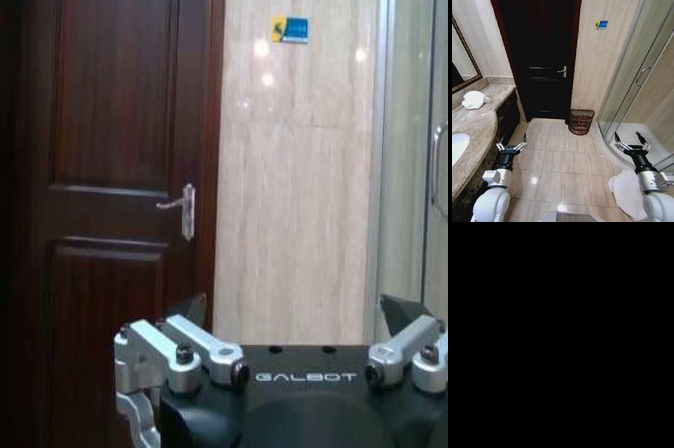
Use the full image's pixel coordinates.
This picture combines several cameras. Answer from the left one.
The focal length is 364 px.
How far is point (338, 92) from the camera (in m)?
1.257
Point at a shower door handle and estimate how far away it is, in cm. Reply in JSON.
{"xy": [436, 162], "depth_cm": 82.8}
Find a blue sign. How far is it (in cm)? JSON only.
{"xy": [291, 28], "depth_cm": 124.4}
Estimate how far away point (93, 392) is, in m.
1.324
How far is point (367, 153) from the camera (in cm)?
126.5
